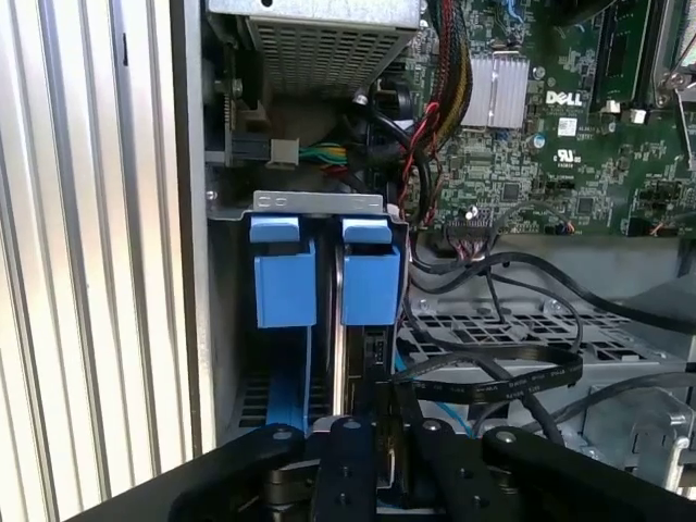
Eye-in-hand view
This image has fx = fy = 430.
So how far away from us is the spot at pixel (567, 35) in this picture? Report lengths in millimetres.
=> about 276 mm
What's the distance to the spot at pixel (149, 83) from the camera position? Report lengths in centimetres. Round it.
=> about 27 cm
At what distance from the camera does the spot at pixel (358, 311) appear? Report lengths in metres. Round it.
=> about 0.16 m
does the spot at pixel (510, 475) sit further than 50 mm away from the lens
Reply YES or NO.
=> YES
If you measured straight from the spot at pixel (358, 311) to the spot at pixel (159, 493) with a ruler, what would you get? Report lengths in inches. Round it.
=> about 4 in
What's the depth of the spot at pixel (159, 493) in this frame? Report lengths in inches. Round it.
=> about 3 in
